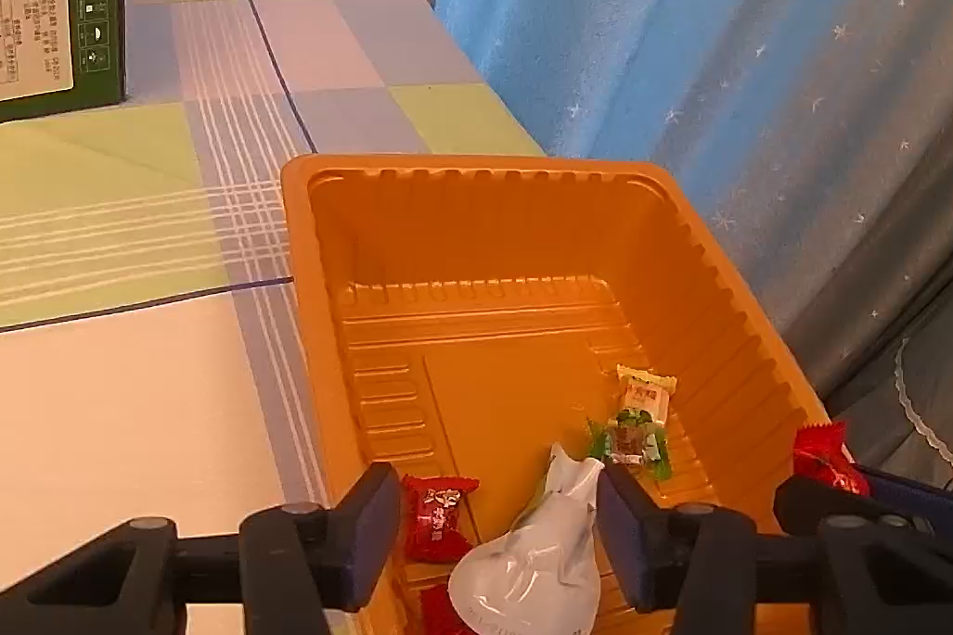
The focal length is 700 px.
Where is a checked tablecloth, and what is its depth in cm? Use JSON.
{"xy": [83, 391], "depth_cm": 27.1}
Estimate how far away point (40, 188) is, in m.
0.335
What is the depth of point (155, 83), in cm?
42.6
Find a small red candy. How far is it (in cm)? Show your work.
Position in the image: (437, 517)
Endpoints: (439, 565), (441, 477)
Apparent size = sqrt((441 - 439)^2 + (565 - 477)^2) = 88 px
Physical size ≈ 3.7 cm
Distance = focal length * physical size / apparent size = 700 * 3.7 / 88 = 29.4 cm
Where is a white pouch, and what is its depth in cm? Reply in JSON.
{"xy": [528, 580], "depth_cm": 22.8}
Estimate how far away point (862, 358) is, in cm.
125.4
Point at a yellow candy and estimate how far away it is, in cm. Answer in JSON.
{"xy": [642, 394], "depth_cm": 34.2}
